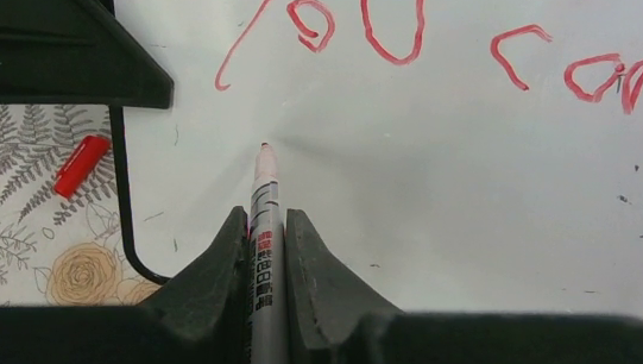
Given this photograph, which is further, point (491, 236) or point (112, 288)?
point (112, 288)

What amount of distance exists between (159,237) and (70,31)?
0.105 meters

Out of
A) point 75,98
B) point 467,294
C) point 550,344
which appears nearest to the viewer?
point 550,344

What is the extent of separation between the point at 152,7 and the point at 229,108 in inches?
1.96

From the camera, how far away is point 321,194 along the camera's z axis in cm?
23.6

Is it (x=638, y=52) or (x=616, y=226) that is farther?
(x=616, y=226)

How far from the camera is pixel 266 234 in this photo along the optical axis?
5.48 inches

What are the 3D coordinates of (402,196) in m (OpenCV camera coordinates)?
(0.035, 0.006, 0.233)

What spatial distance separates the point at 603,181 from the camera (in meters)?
0.218

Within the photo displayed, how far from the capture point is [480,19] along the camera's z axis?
0.191 meters

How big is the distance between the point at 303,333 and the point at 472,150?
6.58 inches

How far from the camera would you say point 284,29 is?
0.195 metres

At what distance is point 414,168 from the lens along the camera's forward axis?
0.739 ft

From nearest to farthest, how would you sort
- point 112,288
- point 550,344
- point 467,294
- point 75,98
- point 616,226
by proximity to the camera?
point 550,344, point 75,98, point 616,226, point 467,294, point 112,288

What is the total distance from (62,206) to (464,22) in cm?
23.9

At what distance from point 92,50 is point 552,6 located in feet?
0.552

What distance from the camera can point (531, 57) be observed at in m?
0.197

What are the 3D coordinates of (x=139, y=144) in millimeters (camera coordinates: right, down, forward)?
(-80, -16, 219)

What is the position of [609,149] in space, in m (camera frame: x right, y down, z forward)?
(0.112, -0.013, 0.211)

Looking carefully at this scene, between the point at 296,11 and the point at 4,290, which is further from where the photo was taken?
the point at 4,290

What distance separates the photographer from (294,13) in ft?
0.630

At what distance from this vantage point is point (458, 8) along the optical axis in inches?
7.46
